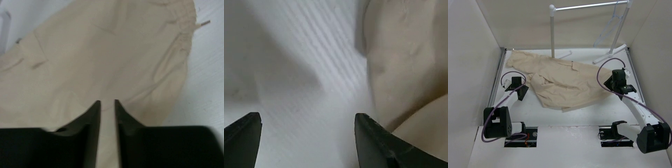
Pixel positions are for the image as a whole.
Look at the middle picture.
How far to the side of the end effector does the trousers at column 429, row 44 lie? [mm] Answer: It's 77 mm to the right.
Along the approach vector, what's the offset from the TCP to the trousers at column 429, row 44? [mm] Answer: 52 mm or so.
